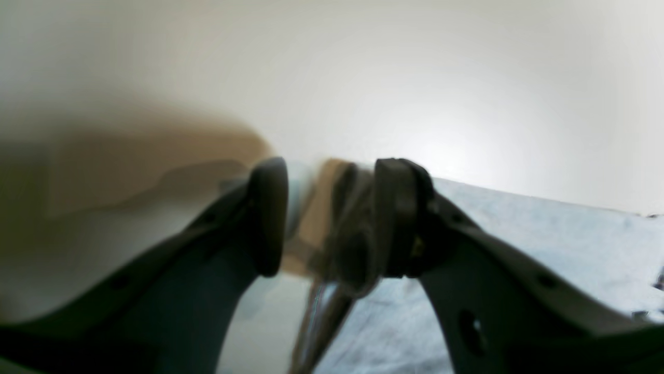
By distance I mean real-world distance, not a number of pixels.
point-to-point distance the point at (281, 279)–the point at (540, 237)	201 mm
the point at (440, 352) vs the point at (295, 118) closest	the point at (295, 118)
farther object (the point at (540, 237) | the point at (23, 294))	the point at (540, 237)
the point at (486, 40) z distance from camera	168 mm
